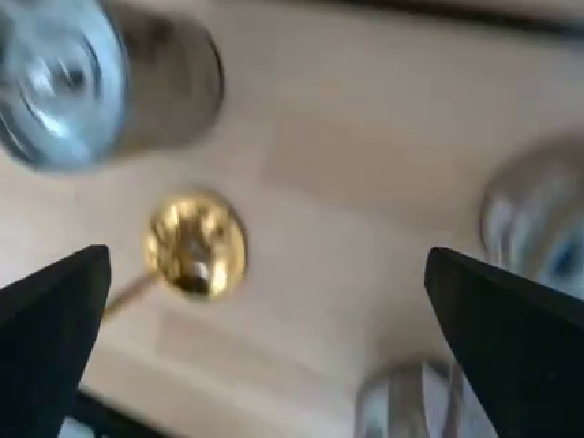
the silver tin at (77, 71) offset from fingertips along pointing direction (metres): 0.073
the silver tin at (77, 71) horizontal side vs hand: left
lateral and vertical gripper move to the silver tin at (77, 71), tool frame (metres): left by 0.068, up by 0.039
